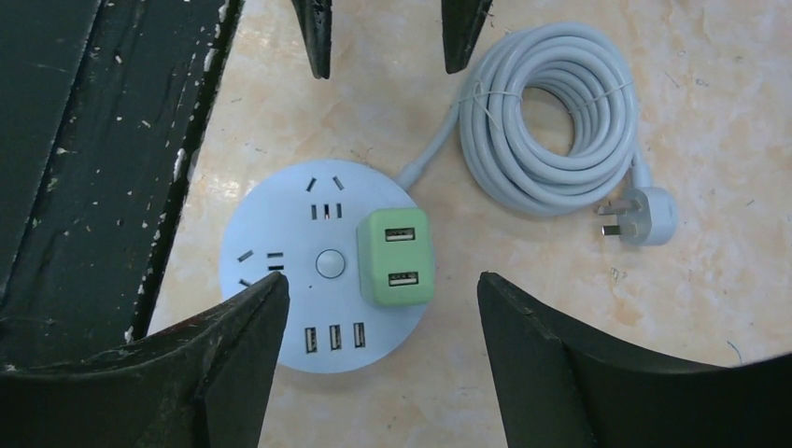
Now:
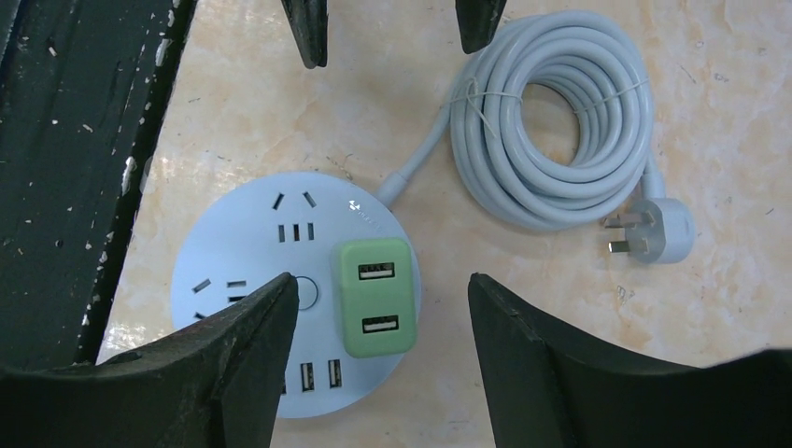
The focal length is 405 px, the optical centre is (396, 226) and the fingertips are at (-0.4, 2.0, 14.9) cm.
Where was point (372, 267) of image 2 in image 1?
[396, 231]
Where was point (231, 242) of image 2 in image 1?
[270, 219]
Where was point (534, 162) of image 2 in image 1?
[534, 153]
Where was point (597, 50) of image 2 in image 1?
[586, 56]
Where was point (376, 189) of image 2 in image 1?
[395, 177]
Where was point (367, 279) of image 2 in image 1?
[392, 241]
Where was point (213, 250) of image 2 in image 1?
[255, 227]
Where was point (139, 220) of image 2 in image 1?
[187, 203]
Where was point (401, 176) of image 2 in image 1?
[416, 166]
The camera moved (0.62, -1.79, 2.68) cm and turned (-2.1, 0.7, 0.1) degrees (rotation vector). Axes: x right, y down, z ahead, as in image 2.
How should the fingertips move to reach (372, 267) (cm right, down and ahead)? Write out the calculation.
Match in image 1: (396, 231)
Lens distortion: small
With the camera's turn undone = (396, 231) rotated by (2.1, -0.7, -0.1) degrees = (391, 216)
Parallax in y = 216 - 267 = -51 px
Pixels from centre = 216 - 226 = -10 px
Depth = (focal length * move down - pixels from centre * move ahead) / parallax = (405 * (-1.79) - (-10) * 2.68) / (-51) = (-724.95 - (-26.8)) / (-51) = -698.15 / (-51) = 13.7 cm
Right of the camera = (x - centre x) * depth / focal length = (372 - 396) * 13.7 / 405 = -0.8 cm
Down from the camera = (y - centre y) * depth / focal length = (267 - 226) * 13.7 / 405 = 1.4 cm
Offset = (right, down, depth) - fingertips = (-0.8, 1.4, 13.7) - (-0.4, 2.0, 14.9) = (-0.4, -0.6, -1.2) cm
Would closing now pinch that exact spot? maybe
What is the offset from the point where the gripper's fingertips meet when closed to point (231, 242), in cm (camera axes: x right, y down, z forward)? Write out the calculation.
Match in image 1: (270, 219)
Lens distortion: small
With the camera's turn undone = (270, 219) rotated by (2.1, -0.7, -0.1) degrees = (264, 204)
Parallax in y = 204 - 242 = -38 px
Pixels from centre = 204 - 226 = -22 px
Depth = (focal length * move down - pixels from centre * move ahead) / parallax = (405 * (-1.79) - (-22) * 2.68) / (-38) = (-724.95 - (-58.96)) / (-38) = -665.99 / (-38) = 17.5 cm
Right of the camera = (x - centre x) * depth / focal length = (231 - 396) * 17.5 / 405 = -7.1 cm
Down from the camera = (y - centre y) * depth / focal length = (242 - 226) * 17.5 / 405 = 0.7 cm
Offset = (right, down, depth) - fingertips = (-7.1, 0.7, 17.5) - (-0.4, 2.0, 14.9) = (-6.7, -1.3, 2.6) cm
Would closing now pinch that exact spot? no
